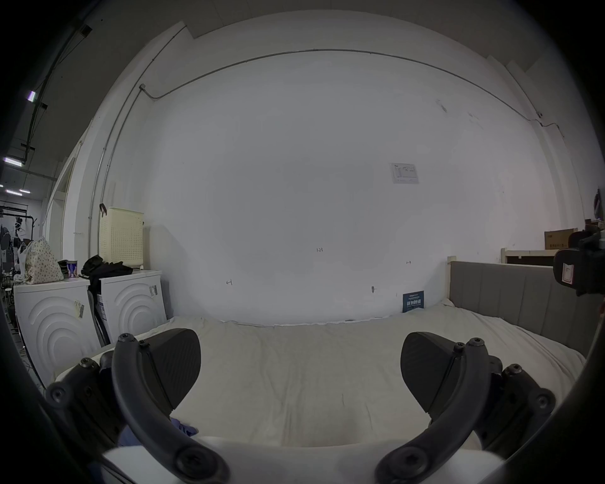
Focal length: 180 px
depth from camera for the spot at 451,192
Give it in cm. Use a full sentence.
The range from the camera to the spot at 451,192 is 106.5 centimetres.
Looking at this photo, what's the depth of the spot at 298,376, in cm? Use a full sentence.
From the viewpoint of this photo, the spot at 298,376 is 51.8 centimetres away.
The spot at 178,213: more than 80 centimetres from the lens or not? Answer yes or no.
Yes.
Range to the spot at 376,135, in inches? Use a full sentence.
The spot at 376,135 lies at roughly 44.5 inches from the camera.
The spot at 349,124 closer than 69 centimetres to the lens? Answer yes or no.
No.
